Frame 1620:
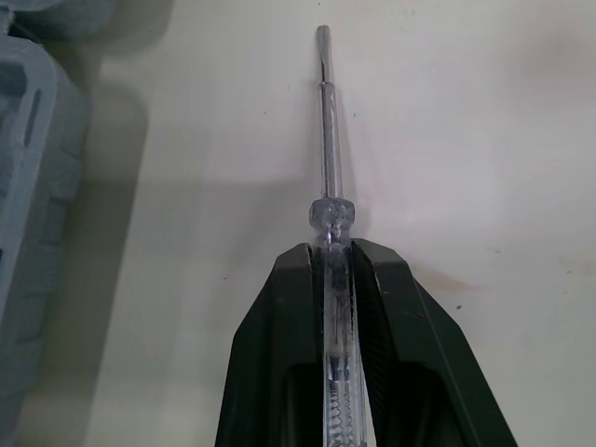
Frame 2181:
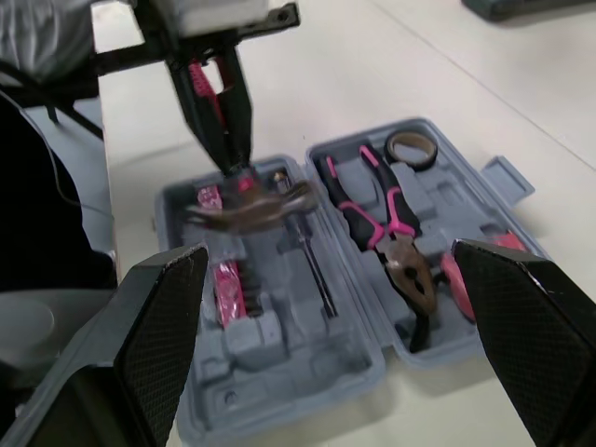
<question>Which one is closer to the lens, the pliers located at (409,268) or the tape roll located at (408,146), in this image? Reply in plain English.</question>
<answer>Measured from the camera, the closer of the pliers located at (409,268) and the tape roll located at (408,146) is the pliers.</answer>
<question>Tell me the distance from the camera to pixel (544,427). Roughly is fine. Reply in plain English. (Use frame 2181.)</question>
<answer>In camera coordinates, pixel (544,427) has a depth of 7 centimetres.</answer>
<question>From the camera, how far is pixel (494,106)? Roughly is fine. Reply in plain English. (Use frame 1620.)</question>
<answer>In camera coordinates, pixel (494,106) has a depth of 11 centimetres.</answer>
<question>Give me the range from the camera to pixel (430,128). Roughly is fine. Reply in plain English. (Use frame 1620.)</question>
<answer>Seen from the camera, pixel (430,128) lies at a depth of 11 centimetres.</answer>
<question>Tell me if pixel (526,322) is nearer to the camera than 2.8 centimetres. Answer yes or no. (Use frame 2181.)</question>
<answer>No.</answer>
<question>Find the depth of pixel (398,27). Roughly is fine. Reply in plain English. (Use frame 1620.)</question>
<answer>Relative to the camera, pixel (398,27) sits at a depth of 11 centimetres.</answer>
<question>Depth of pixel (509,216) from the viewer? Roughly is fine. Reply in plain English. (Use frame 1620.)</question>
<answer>In camera coordinates, pixel (509,216) has a depth of 11 centimetres.</answer>
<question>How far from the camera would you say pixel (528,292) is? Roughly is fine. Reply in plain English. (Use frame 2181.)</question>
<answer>The distance between the camera and pixel (528,292) comes out to 7 centimetres.</answer>
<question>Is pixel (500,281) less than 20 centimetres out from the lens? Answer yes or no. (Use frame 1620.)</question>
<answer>Yes.</answer>
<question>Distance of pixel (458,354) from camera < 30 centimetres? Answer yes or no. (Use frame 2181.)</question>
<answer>Yes.</answer>
